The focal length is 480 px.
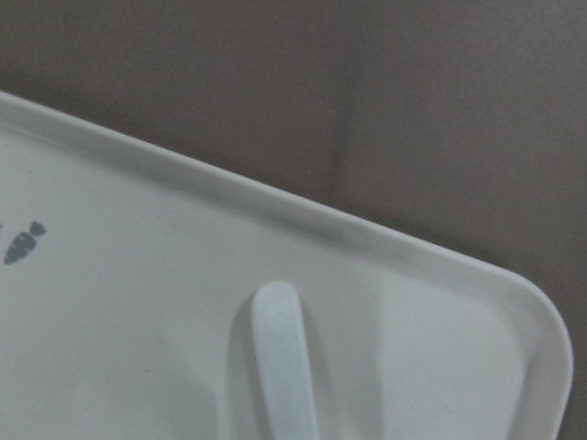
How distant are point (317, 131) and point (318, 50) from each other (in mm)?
30

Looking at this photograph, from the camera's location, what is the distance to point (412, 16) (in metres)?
0.183

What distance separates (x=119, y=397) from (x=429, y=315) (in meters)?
0.113

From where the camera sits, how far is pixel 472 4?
0.609ft

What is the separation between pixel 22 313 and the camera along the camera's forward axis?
0.534 ft

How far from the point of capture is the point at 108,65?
17.1 cm

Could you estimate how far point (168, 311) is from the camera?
0.168m

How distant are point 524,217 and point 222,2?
5.40 inches

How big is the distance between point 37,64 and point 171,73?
0.148 ft

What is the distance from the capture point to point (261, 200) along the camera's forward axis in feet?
0.563

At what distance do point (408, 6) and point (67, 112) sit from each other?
0.130m

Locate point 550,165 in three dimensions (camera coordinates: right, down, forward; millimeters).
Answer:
(99, -21, 185)

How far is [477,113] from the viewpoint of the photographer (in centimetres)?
18.3

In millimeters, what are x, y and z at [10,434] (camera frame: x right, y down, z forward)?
(-94, 72, 160)

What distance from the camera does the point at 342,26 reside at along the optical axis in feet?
0.591

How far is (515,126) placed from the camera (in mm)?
184

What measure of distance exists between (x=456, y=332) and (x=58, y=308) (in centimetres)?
14.1

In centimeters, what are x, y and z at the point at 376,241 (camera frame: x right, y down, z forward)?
(3.0, 0.8, 17.4)
